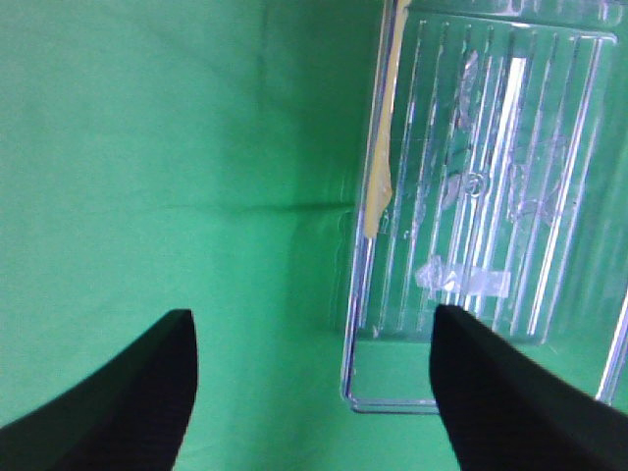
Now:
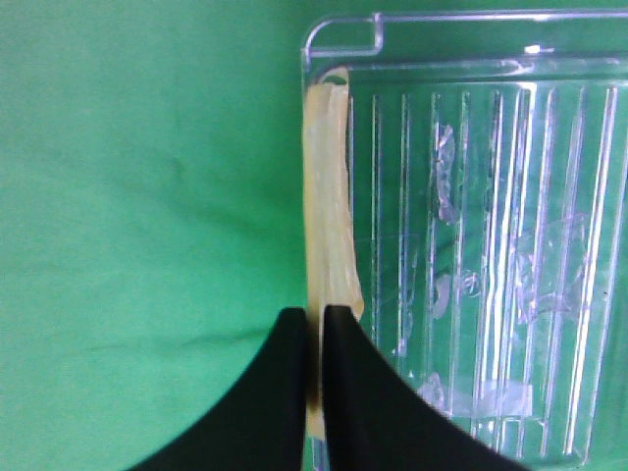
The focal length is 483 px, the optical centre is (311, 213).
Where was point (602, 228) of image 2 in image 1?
[578, 150]
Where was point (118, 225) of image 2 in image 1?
[205, 103]
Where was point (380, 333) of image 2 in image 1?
[399, 218]
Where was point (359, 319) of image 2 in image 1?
[387, 204]
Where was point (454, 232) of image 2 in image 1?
[467, 140]
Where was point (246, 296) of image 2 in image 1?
[298, 176]
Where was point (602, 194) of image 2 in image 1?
[582, 123]
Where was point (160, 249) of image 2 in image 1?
[236, 128]
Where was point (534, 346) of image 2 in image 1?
[515, 241]
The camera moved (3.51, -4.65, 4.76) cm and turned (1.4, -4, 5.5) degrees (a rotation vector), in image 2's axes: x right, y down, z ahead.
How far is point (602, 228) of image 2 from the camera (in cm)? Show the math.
In image 1: (578, 150)
Lens distortion: small
Without the rotation = (578, 150) rotated by (-1.4, 4, -5.5) degrees = (616, 132)
Shift in y = 132 - 228 = -96 px
Pixels from centre = 132 - 213 = -81 px
Depth = (focal length · move down - pixels from centre · move ahead) / shift = (483 · (-4.65) - (-81) · 4.76) / (-96) = (-2245.95 - (-385.56)) / (-96) = -1860.39 / (-96) = 19.4 cm
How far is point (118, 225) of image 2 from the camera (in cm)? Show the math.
In image 1: (205, 103)
Lens distortion: small
Without the rotation = (205, 103) rotated by (-1.4, 4, -5.5) degrees = (231, 126)
Shift in x = 231 - 118 = 113 px
Pixels from centre = 231 - 311 = -80 px
Depth = (focal length · move right - pixels from centre · move ahead) / shift = (483 · 3.51 - (-80) · 4.76) / 113 = (1695.33 - (-380.8)) / 113 = 2076.13 / 113 = 18.4 cm
